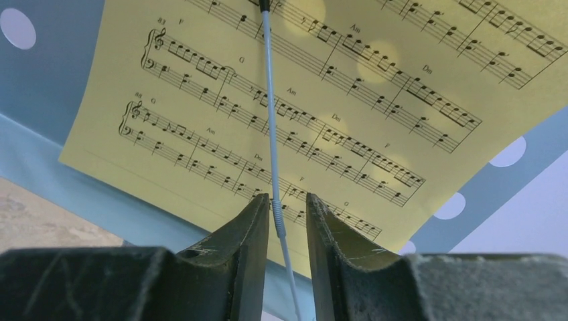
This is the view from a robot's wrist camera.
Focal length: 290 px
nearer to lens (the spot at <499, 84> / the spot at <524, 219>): spot at <499, 84>
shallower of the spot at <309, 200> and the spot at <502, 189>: spot at <309, 200>
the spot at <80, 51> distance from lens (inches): 6.2
